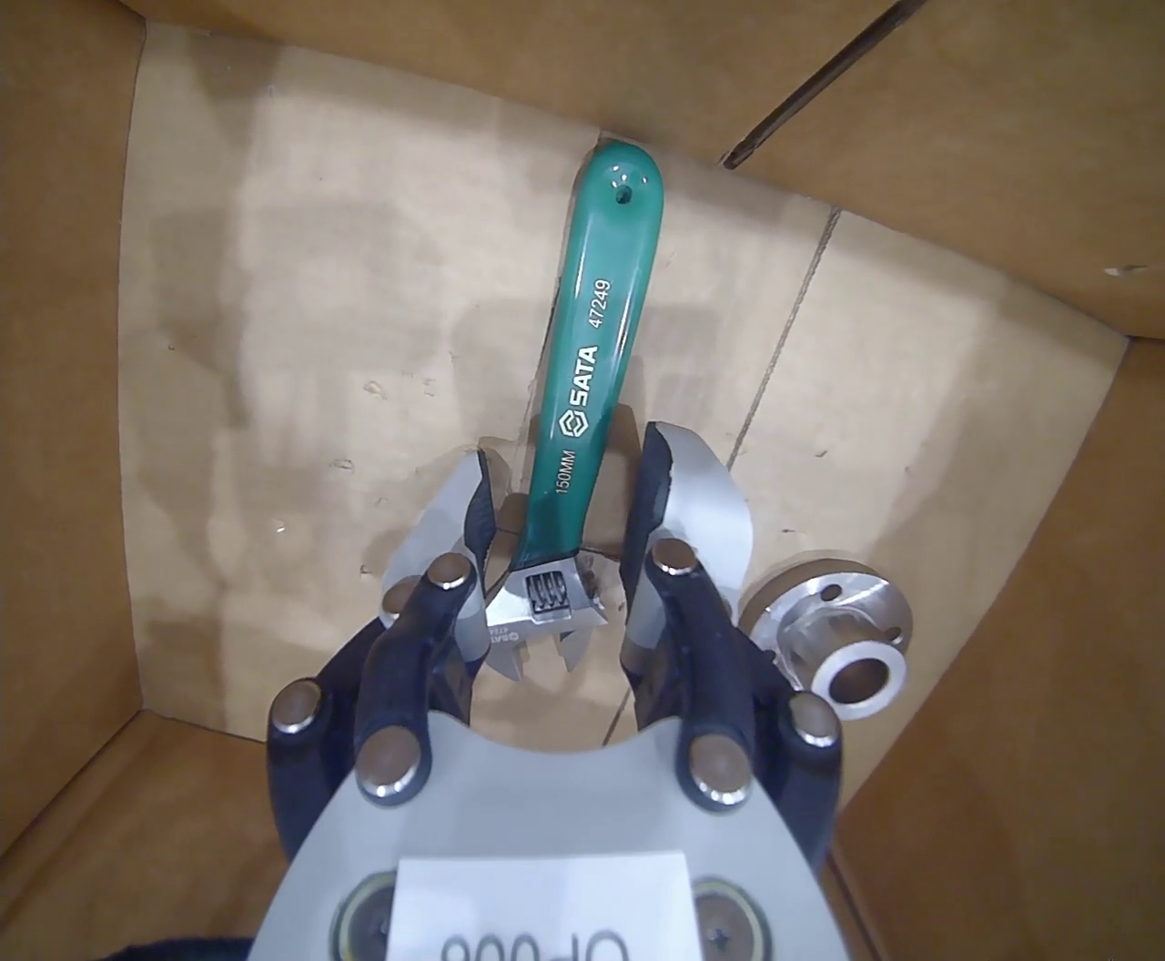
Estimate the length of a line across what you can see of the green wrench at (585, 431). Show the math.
Physical size ≈ 12.9 cm
Opposite edges: (541, 634), (646, 153)
Apparent size = sqrt((646 - 541)^2 + (634 - 153)^2) = 492 px
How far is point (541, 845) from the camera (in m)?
0.050
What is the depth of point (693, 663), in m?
0.069
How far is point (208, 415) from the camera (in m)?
0.118
